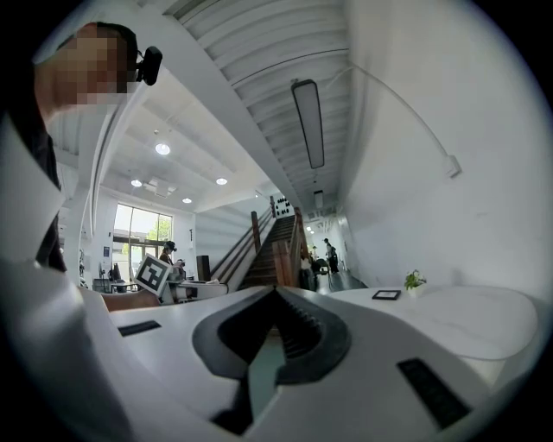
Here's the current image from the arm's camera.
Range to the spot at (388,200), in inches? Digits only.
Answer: 44.7
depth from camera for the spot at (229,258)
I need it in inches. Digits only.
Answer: 108.7
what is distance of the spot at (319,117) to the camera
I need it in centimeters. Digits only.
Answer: 101.9
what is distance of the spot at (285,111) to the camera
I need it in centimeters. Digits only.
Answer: 125.6
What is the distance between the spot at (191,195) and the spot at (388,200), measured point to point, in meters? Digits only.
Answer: 8.225
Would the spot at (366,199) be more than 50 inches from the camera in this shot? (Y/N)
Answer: Y.
